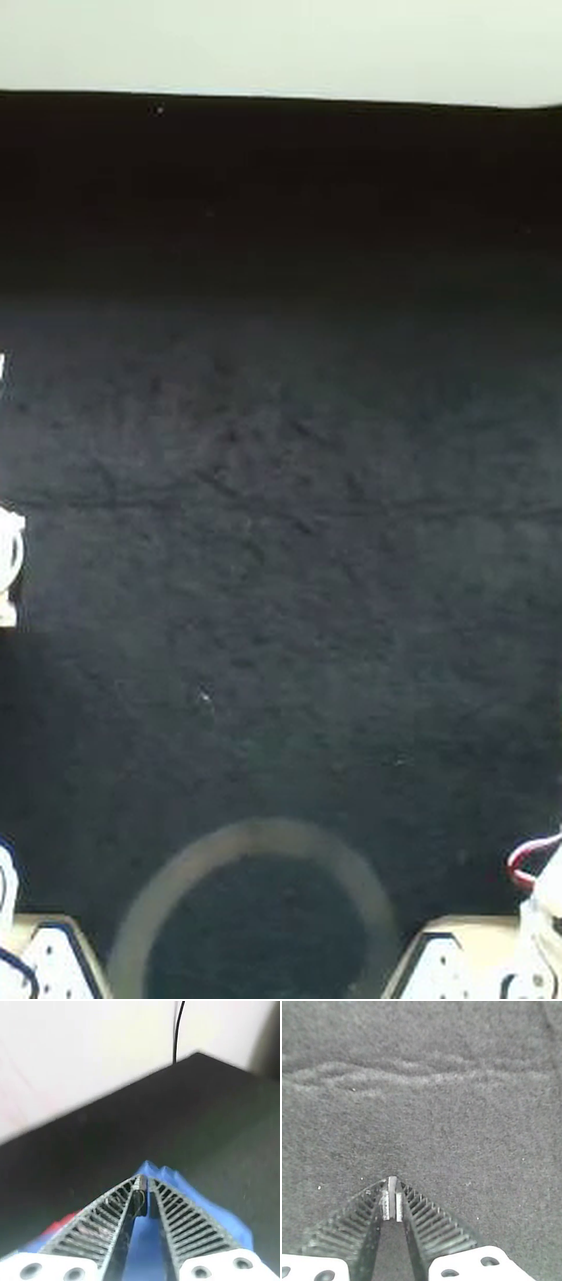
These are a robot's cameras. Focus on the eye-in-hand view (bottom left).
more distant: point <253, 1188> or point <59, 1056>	Point <59, 1056>
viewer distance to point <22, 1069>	261 mm
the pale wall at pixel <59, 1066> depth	278 mm
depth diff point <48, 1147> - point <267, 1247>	100 mm
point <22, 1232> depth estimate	211 mm
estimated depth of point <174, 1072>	330 mm
